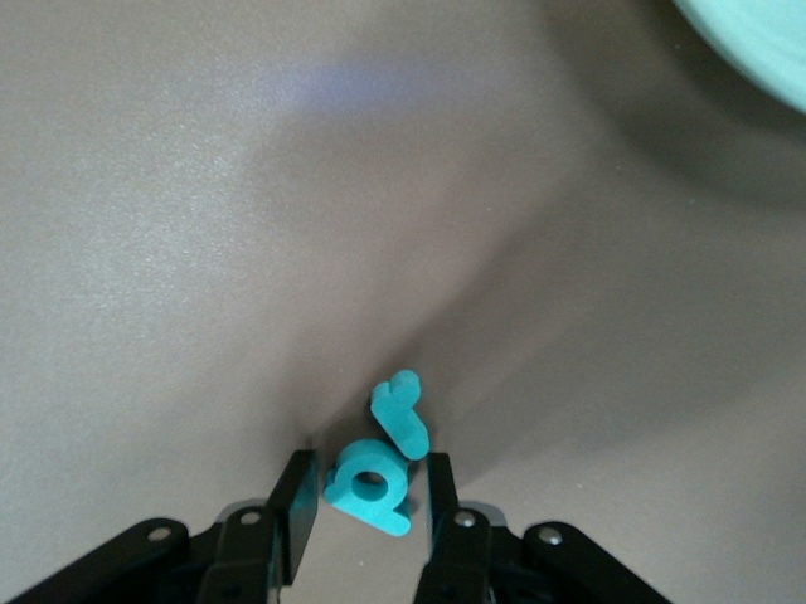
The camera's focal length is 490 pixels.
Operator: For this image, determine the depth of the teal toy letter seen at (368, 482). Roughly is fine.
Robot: Approx. 157 mm
